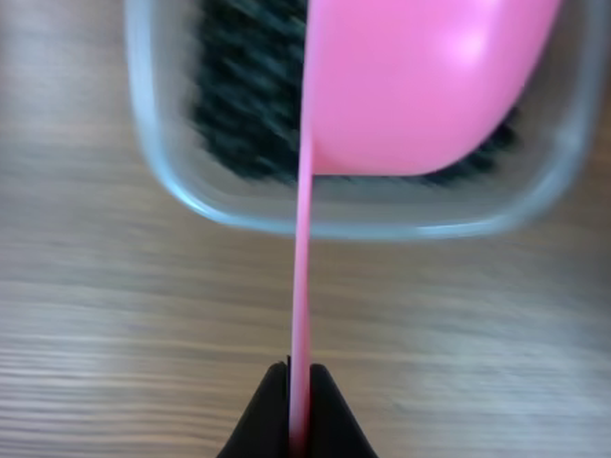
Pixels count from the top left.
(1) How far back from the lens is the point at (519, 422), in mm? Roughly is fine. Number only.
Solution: 289
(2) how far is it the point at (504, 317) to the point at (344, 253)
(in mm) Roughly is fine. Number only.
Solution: 103
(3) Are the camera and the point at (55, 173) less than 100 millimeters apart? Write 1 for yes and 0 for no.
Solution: 0
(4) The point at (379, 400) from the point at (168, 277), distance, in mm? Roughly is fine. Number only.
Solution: 152
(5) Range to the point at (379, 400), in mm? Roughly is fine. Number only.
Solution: 285
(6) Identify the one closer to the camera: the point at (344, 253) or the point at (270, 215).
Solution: point at (270, 215)
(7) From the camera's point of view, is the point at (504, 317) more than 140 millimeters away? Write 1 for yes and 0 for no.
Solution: 1
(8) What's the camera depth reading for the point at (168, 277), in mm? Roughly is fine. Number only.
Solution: 259
